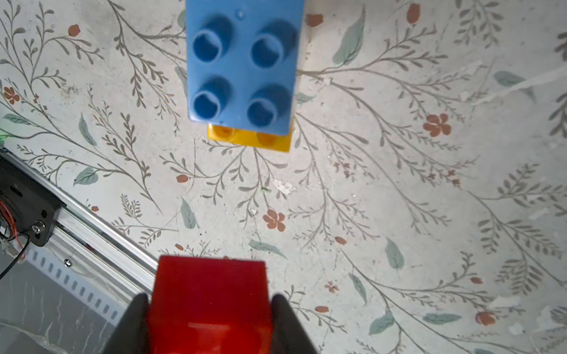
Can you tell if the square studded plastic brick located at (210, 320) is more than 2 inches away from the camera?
Yes.
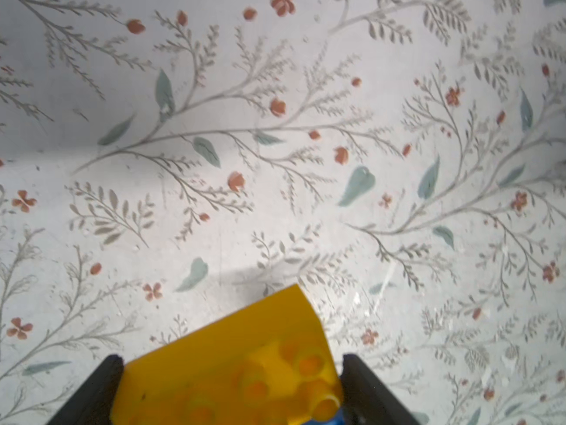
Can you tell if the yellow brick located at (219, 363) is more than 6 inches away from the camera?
No.
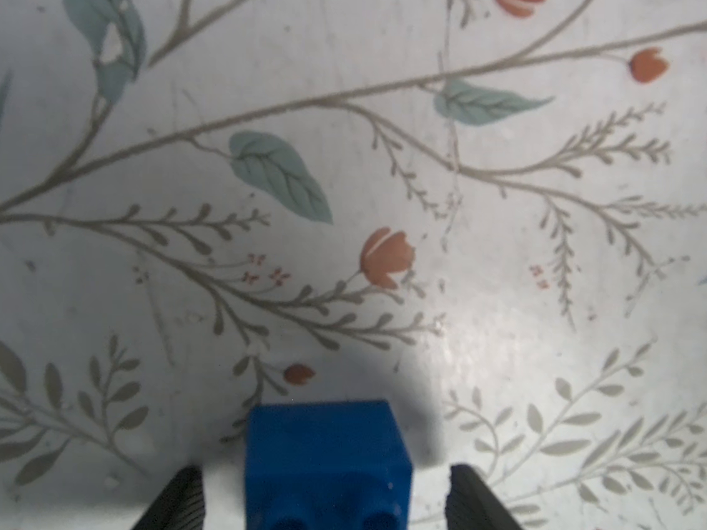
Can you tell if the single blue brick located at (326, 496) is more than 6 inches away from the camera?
No.
